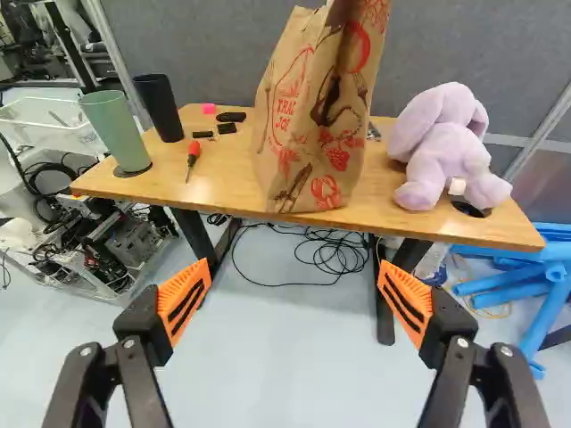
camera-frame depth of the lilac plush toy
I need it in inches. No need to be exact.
roughly 17 inches
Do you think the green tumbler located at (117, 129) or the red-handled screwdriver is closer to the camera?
the green tumbler
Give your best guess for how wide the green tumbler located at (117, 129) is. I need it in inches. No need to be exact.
roughly 3 inches
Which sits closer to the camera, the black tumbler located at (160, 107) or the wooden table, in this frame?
the wooden table
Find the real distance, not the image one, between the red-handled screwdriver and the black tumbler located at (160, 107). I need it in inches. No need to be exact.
roughly 7 inches
